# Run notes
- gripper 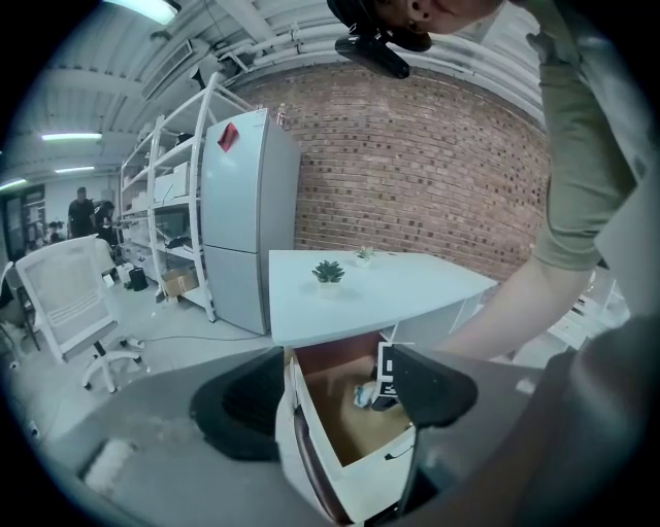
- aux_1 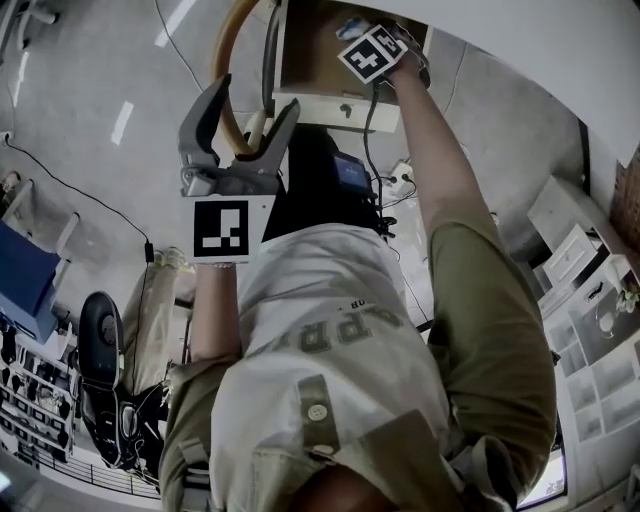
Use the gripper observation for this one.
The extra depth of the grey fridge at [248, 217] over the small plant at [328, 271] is 432 mm.
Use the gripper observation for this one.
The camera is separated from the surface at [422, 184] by 1002 mm.
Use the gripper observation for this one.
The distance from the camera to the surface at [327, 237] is 1300 mm.
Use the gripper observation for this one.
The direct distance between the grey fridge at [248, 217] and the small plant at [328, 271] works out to 687 mm.
